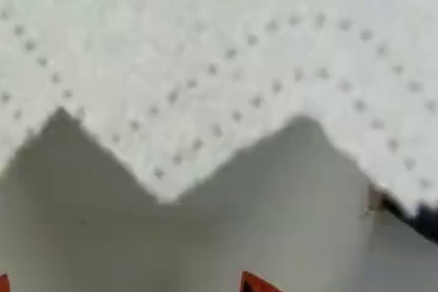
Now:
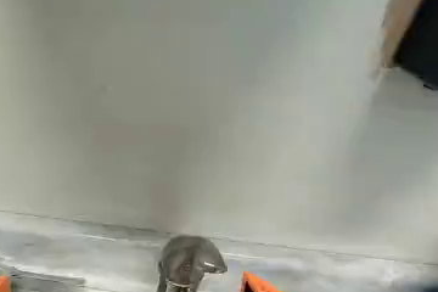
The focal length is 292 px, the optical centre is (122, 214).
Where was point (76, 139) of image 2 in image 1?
[55, 268]
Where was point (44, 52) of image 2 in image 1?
[24, 190]
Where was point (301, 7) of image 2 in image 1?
[280, 160]
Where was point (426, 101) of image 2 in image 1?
[422, 241]
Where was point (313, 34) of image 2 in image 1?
[295, 182]
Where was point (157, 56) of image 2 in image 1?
[139, 197]
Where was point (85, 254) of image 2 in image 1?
out of view
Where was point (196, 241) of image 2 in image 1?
out of view
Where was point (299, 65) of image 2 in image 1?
[285, 208]
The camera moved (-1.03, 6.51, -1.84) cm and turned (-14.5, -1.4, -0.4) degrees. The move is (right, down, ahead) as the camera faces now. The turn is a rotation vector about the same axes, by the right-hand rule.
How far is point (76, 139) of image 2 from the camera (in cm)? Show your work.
Same point in image 1: (55, 268)
Lens distortion: small
Without the rotation = (55, 268) rotated by (14.5, 1.4, 0.4) degrees = (63, 193)
Parallax in y = 193 - 139 = 54 px
Pixels from centre = 193 - 214 = -21 px
Depth = (focal length · move down - pixels from centre · move ahead) / parallax = (292 · 6.51 - (-21) · (-1.84)) / 54 = (1900.92 - 38.64) / 54 = 1862.28 / 54 = 34.5 cm
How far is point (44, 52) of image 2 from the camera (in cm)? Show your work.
Same point in image 1: (24, 190)
Lens distortion: small
Without the rotation = (24, 190) rotated by (14.5, 1.4, 0.4) degrees = (27, 112)
Parallax in y = 112 - 52 = 60 px
Pixels from centre = 112 - 214 = -102 px
Depth = (focal length · move down - pixels from centre · move ahead) / parallax = (292 · 6.51 - (-102) · (-1.84)) / 60 = (1900.92 - 187.68) / 60 = 1713.24 / 60 = 28.6 cm
